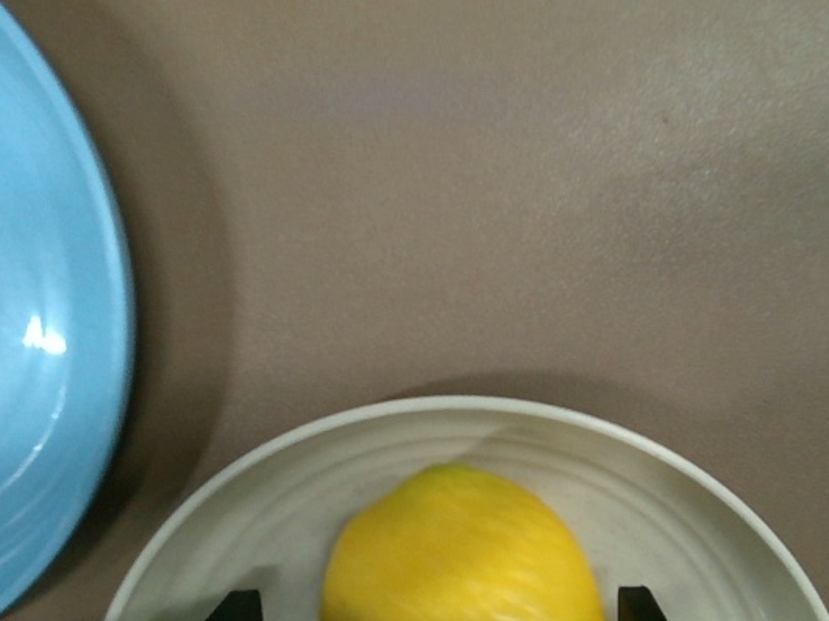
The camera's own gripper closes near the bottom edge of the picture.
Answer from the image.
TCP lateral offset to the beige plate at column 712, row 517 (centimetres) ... right by 7.0
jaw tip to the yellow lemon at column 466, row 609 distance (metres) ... 0.037
